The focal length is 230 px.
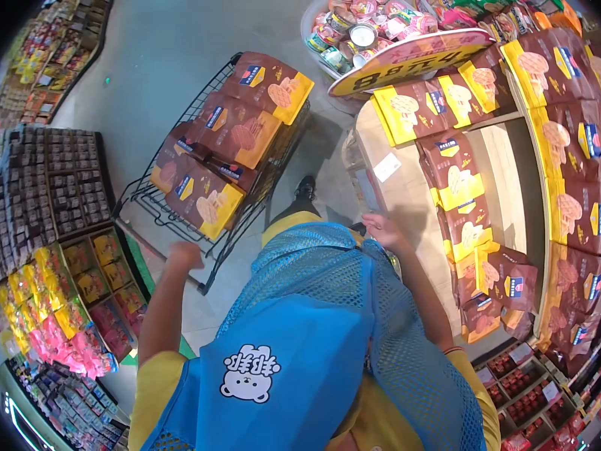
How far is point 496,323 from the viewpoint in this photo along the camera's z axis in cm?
69.2

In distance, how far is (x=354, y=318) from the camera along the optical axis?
0.239 meters

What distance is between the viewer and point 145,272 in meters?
1.721

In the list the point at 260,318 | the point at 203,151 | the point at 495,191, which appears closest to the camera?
the point at 260,318

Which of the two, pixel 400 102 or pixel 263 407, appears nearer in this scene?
pixel 263 407

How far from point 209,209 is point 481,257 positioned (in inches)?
35.06

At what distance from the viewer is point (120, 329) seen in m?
1.414

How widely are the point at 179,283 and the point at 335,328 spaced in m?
0.348

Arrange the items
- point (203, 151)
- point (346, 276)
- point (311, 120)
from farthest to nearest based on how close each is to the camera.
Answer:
point (311, 120), point (203, 151), point (346, 276)

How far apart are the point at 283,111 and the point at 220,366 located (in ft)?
2.203

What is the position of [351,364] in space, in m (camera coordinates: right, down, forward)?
(0.048, 0.134, 0.193)

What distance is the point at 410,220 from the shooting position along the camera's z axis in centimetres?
69.4

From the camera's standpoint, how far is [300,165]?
56.52 inches

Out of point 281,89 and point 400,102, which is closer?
point 400,102

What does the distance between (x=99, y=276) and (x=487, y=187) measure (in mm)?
2412

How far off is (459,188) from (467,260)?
0.250 meters

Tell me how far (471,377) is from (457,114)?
0.709m

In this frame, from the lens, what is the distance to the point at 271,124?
65.1cm

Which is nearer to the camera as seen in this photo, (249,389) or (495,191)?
(249,389)

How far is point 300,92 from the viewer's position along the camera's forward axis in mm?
651

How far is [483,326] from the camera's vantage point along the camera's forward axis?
0.689m

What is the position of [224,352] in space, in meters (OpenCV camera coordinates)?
(-0.077, 0.125, 0.197)

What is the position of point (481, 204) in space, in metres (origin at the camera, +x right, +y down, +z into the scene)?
(0.592, -0.078, 0.588)
